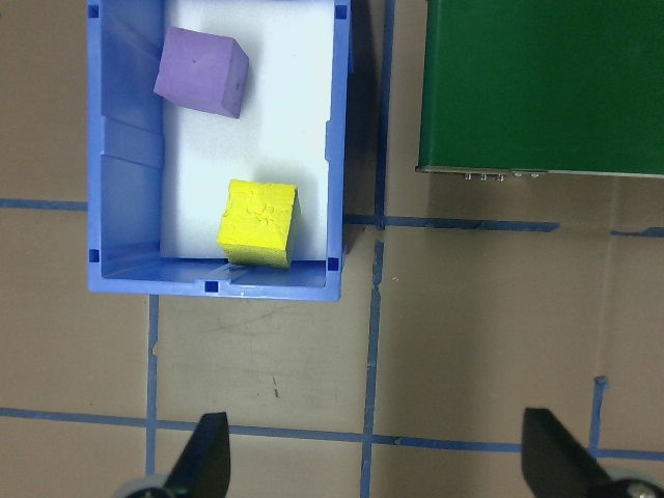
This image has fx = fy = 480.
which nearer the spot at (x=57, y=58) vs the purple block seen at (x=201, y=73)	The purple block seen at (x=201, y=73).
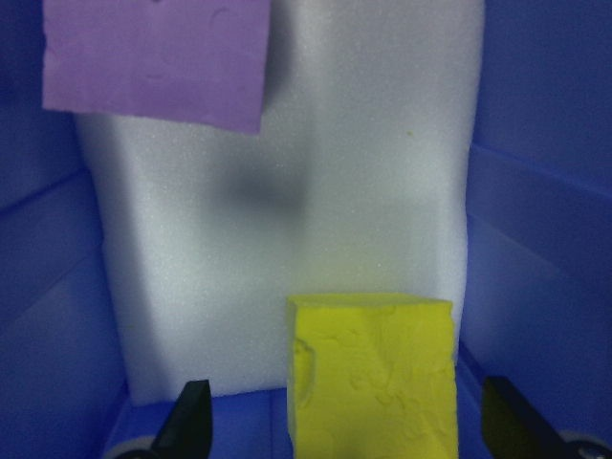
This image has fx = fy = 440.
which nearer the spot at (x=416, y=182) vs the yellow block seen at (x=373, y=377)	The yellow block seen at (x=373, y=377).
